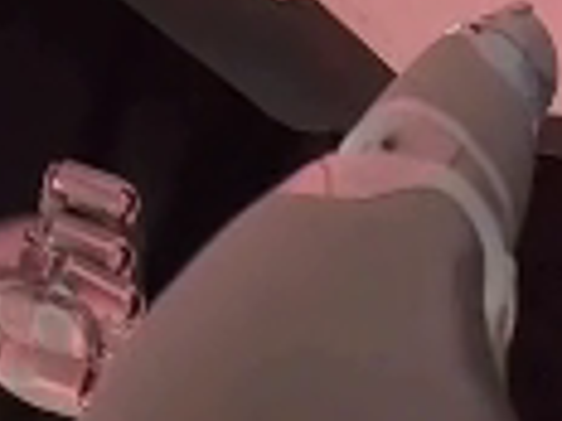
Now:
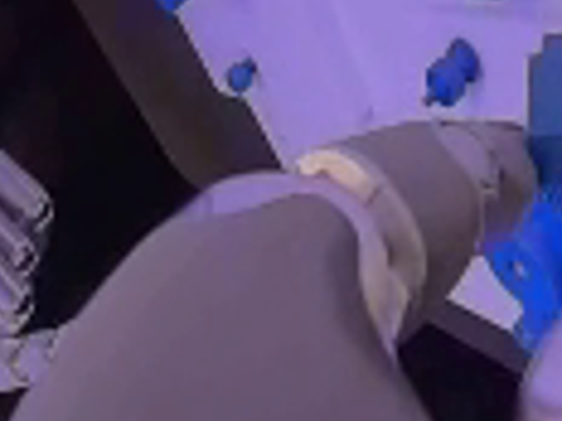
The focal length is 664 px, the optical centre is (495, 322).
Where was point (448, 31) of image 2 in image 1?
out of view
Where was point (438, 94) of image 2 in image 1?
out of view
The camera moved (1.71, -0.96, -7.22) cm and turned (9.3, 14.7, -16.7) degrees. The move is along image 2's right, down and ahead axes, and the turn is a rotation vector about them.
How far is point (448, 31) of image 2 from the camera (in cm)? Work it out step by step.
Same point in image 1: out of view, so can't triangulate
Depth by eye ≈ 22.7 cm
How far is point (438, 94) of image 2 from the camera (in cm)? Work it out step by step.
Same point in image 1: out of view, so can't triangulate
Depth by eye ≈ 22.2 cm
